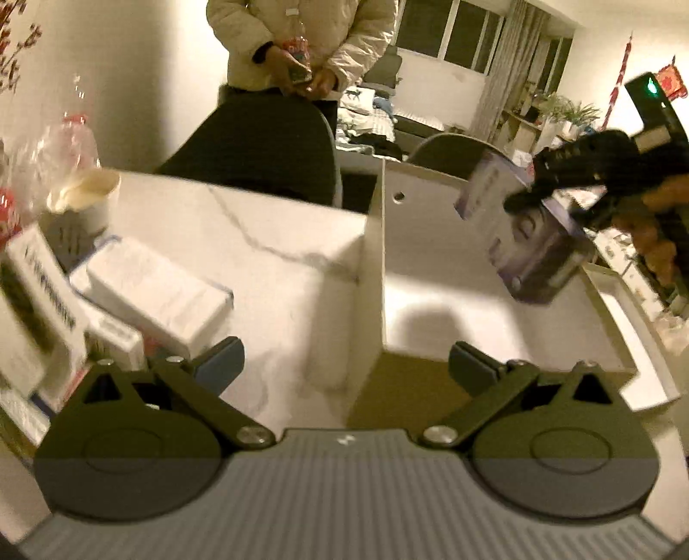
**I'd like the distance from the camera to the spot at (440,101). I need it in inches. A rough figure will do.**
Roughly 160 inches from the viewpoint.

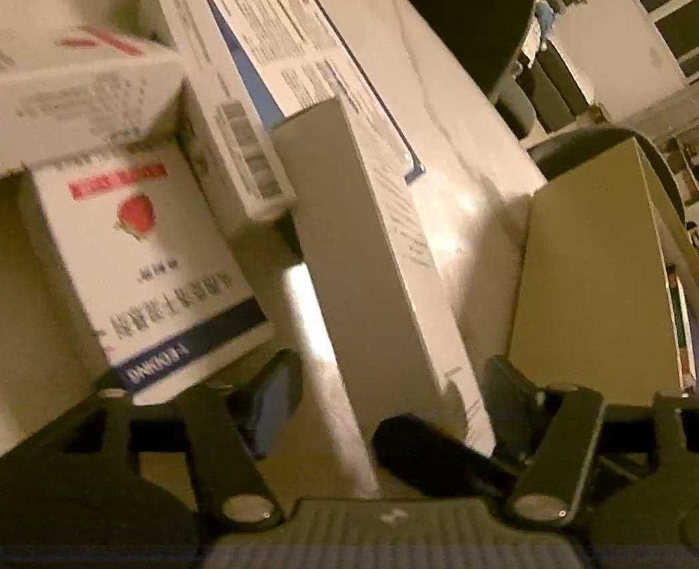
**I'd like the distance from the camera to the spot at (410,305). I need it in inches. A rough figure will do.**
Roughly 6 inches from the viewpoint.

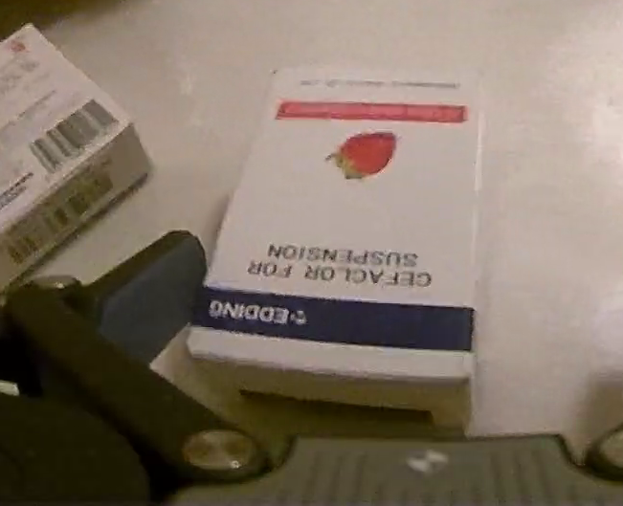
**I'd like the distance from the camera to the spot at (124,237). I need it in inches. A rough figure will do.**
Roughly 8 inches from the viewpoint.

